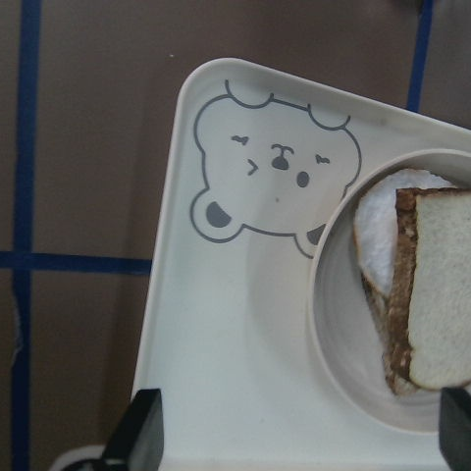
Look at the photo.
The plate seen at (347, 342) is located 165 millimeters from the end effector's fingertips.
